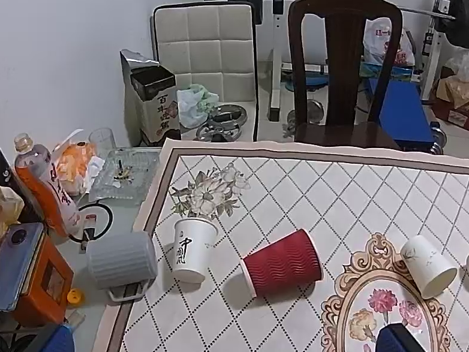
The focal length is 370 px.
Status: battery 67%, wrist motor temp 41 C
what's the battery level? 67%
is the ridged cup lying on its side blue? no, it's red
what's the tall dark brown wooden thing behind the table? a chair
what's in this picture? A table with a diamond-patterned cover holds several cups, some tipped over, with clutter on the left and chairs behind it.
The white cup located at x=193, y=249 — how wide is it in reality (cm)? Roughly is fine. 6 cm
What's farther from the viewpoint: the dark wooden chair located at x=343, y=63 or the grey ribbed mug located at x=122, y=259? the dark wooden chair
